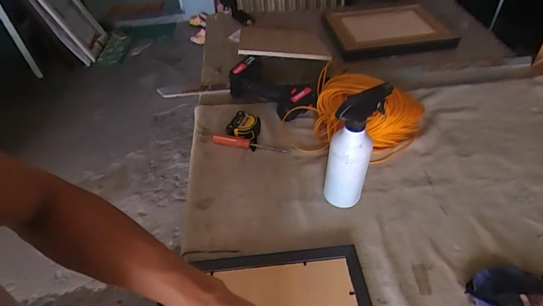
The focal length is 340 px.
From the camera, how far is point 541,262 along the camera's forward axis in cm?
54.4

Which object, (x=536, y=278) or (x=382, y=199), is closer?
(x=536, y=278)

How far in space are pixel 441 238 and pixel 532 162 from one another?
0.952 ft

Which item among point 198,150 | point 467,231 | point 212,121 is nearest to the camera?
point 467,231

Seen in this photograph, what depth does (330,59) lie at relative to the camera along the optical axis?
85.3 cm

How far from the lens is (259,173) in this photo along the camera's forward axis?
2.333 ft

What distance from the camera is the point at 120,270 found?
0.35 metres

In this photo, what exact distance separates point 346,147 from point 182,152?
1.47 m

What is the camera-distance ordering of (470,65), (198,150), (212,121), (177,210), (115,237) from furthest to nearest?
1. (177,210)
2. (470,65)
3. (212,121)
4. (198,150)
5. (115,237)

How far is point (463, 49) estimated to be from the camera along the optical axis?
0.97 metres

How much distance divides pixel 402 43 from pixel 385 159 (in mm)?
449

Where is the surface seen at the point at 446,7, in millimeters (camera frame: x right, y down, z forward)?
(577, -479, 1131)

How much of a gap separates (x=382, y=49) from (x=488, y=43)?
1.055ft

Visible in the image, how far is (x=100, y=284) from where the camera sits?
141.6 centimetres

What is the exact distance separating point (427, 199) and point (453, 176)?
3.12 inches

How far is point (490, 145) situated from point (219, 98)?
0.64 meters

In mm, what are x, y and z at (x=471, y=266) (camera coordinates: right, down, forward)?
(317, 179, 544)

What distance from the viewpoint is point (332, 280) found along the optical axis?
1.731 ft

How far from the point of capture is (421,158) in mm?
709

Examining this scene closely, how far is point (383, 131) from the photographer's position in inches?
27.77

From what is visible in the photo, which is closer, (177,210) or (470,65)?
(470,65)

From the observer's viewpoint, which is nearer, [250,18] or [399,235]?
[399,235]

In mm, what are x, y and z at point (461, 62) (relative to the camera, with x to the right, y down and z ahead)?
(523, -248, 947)
